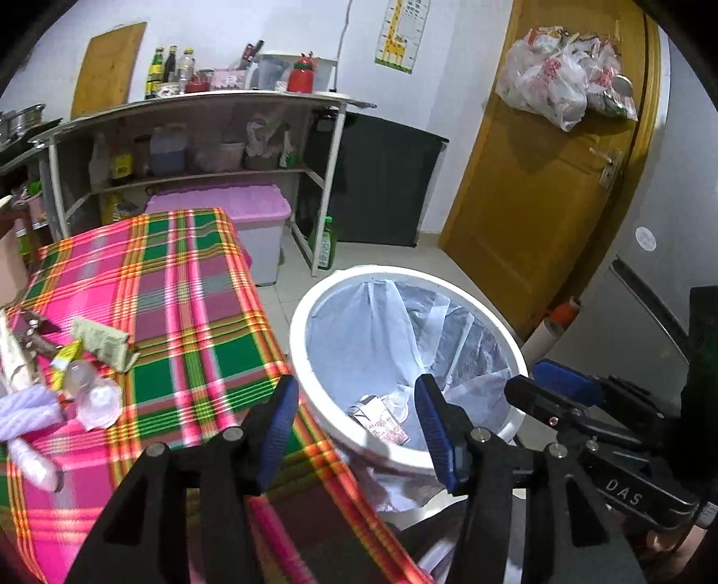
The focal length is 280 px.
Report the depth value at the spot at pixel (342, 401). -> roughly 32.5 cm
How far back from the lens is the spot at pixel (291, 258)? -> roughly 122.9 cm
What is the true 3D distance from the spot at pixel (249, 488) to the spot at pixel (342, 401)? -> roughly 27.1 cm
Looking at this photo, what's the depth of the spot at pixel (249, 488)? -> roughly 6.2 cm
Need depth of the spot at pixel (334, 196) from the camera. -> roughly 124.7 cm
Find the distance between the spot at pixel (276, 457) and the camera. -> roughly 8.1 cm
